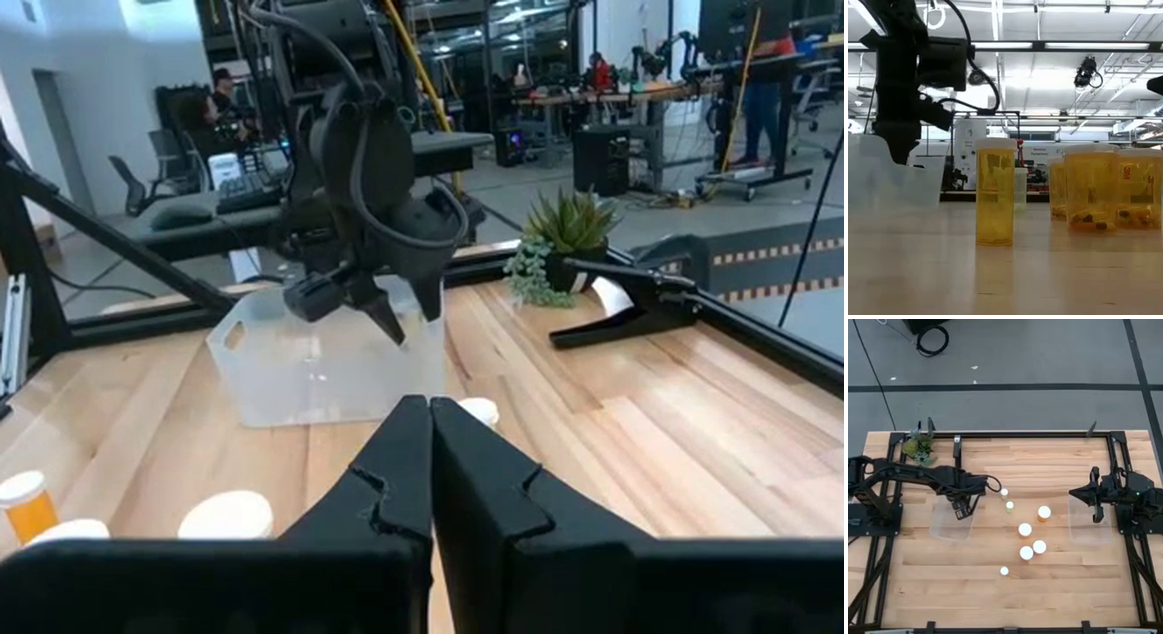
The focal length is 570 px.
Tell me the distance from the camera to the green plant @ column 564, row 236. Report lengths in meters. Answer in JSON.
Answer: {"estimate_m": 0.65}
Tell me the distance from the camera to the point at column 525, row 140. Report lengths in meters. Answer in JSON.
Answer: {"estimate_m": 4.91}
Tell me the distance from the camera to the point at column 350, row 270. Report lengths in meters. Answer in JSON.
Answer: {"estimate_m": 0.44}
Tell me the distance from the camera to the point at column 658, row 138. Report lengths in meters. Answer in JSON.
Answer: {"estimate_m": 4.68}
Tell me the distance from the camera to the point at column 757, row 254. Report lengths in meters. Answer in JSON.
Answer: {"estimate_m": 3.35}
Tell me the distance from the camera to the point at column 797, row 77. Report lengths in meters. Answer in JSON.
Answer: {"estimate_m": 4.26}
Range to the point at column 493, row 175 in meters? Answer in JSON.
Answer: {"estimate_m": 4.89}
